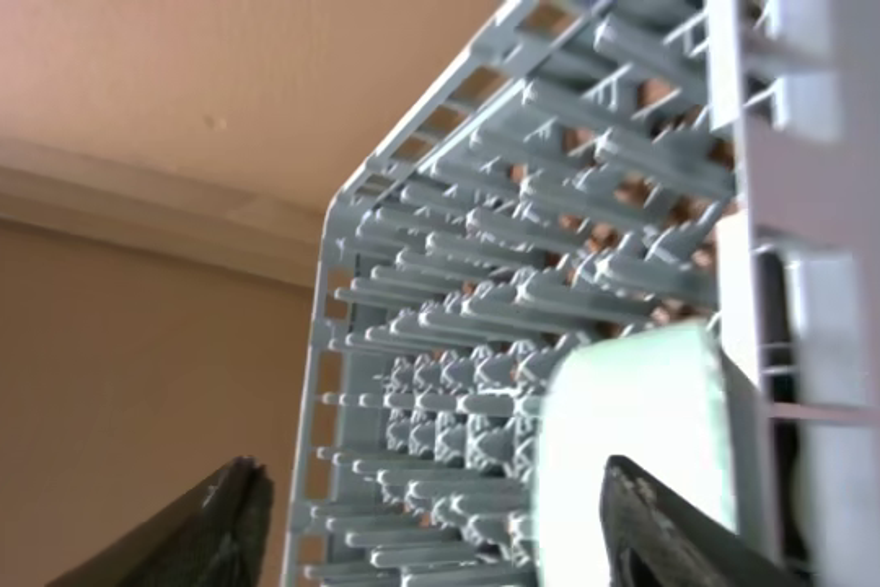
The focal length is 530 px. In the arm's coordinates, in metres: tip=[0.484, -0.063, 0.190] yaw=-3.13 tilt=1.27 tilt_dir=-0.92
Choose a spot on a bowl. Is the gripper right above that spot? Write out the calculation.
Bowl: at (629, 441)
Spot straight below the gripper: (740, 497)
Offset right in the image ≈ -0.016 m
Offset up in the image ≈ 0.014 m
Image right, in the arm's axes = (cos(yaw), sin(yaw)) = (cos(-3.13), sin(-3.13)) = (-1.000, -0.012)
Image up, in the arm's axes = (-sin(yaw), cos(yaw)) = (0.012, -1.000)
Move = offset right * image right + offset up * image up = -0.016 * (-1.000, -0.012) + 0.014 * (0.012, -1.000) = (0.016, -0.014) m
Goal = tip + move = (0.484, -0.063) + (0.016, -0.014) = (0.500, -0.077) m
Length of the move = sqrt(0.016^2 + (-0.014)^2) = 0.021 m
Lined up (within 0.02 m)? 0.021 >= 0.02, so no
